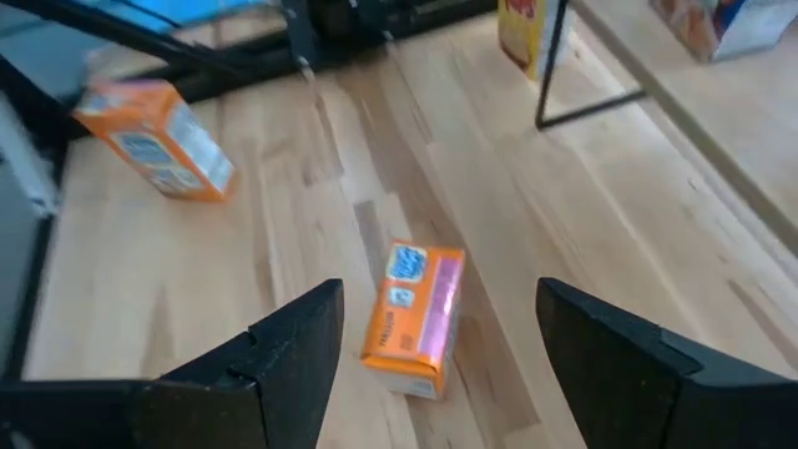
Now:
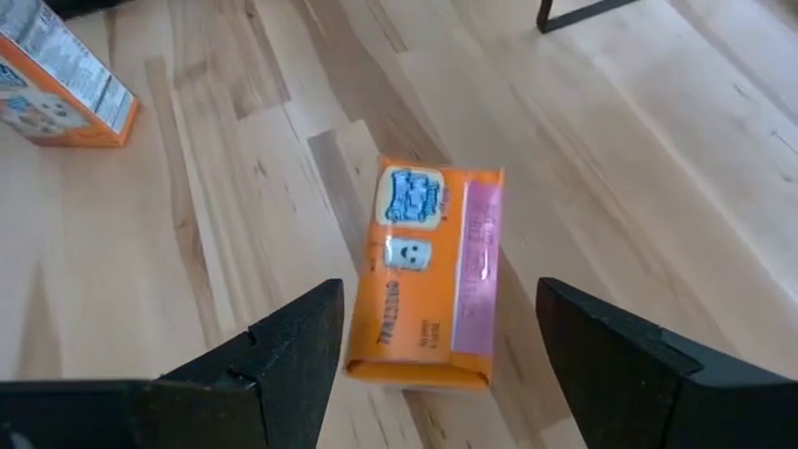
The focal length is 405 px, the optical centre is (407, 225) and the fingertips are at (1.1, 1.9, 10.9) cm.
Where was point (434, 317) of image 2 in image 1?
[410, 333]
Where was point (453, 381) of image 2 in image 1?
[419, 371]
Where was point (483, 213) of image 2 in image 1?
[447, 277]
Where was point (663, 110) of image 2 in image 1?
[629, 197]
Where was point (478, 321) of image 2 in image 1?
[435, 338]
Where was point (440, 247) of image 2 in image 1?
[419, 294]
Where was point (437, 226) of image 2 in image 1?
[419, 282]
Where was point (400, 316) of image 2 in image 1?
[393, 331]
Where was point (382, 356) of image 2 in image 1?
[381, 352]
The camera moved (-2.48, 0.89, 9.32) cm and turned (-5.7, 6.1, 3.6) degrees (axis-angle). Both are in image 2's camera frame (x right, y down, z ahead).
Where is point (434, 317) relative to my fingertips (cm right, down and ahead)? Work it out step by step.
Same point in image 1: (410, 333)
Lens distortion: small
Corrected for the turn = (410, 333) rotated by (5.7, -6.1, -3.6) degrees = (373, 292)
Shift in x = 373 − 434 = -61 px
Pixels from centre = 373 − 407 = -34 px
Depth = (focal length × move right − pixels from centre × move ahead) ÷ shift = (405 × (-2.48) − (-34) × 9.32) ÷ (-61) = (-1004.4 − (-316.88)) ÷ (-61) = -687.52 ÷ (-61) = 11.3 cm
Right of the camera = (x − centre x) × depth ÷ focal length = (434 − 407) × 11.3 ÷ 405 = 0.8 cm
Down from the camera = (y − centre y) × depth ÷ focal length = (317 − 225) × 11.3 ÷ 405 = 2.6 cm
From the fingertips = (right, down, depth) − fingertips = (0.8, 2.6, 11.3) − (1.1, 1.9, 10.9) = (-0.3, 0.7, 0.4) cm
Is that point where the fingertips would close? yes
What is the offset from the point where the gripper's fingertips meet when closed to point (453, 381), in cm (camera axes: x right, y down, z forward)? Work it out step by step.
Same point in image 1: (419, 371)
Lens distortion: small
Corrected for the turn = (419, 371) rotated by (5.7, -6.1, -3.6) degrees = (384, 327)
Shift in x = 384 − 453 = -69 px
Pixels from centre = 384 − 407 = -23 px
Depth = (focal length × move right − pixels from centre × move ahead) ÷ shift = (405 × (-2.48) − (-23) × 9.32) ÷ (-69) = (-1004.4 − (-214.36)) ÷ (-69) = -790.04 ÷ (-69) = 11.4 cm
Right of the camera = (x − centre x) × depth ÷ focal length = (453 − 407) × 11.4 ÷ 405 = 1.3 cm
Down from the camera = (y − centre y) × depth ÷ focal length = (381 − 225) × 11.4 ÷ 405 = 4.4 cm
From the fingertips = (right, down, depth) − fingertips = (1.3, 4.4, 11.4) − (1.1, 1.9, 10.9) = (0.2, 2.5, 0.5) cm
Is that point where the fingertips would close? no
